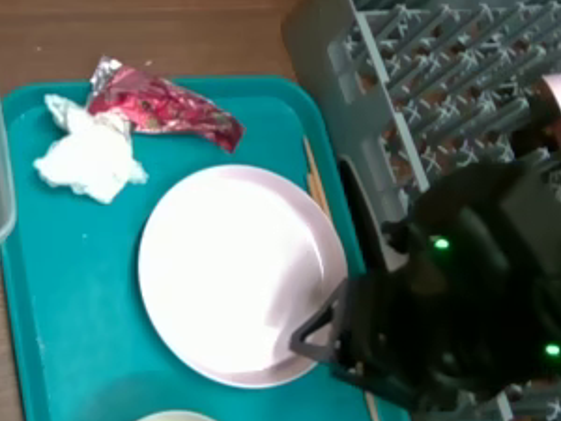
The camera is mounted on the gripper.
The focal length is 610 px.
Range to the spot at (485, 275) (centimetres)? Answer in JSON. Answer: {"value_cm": 32.2}
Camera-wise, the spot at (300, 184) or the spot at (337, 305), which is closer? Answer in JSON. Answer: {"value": "spot at (337, 305)"}
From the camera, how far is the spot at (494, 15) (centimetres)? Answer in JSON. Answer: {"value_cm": 74.1}
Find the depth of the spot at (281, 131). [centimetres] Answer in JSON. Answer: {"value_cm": 58.1}
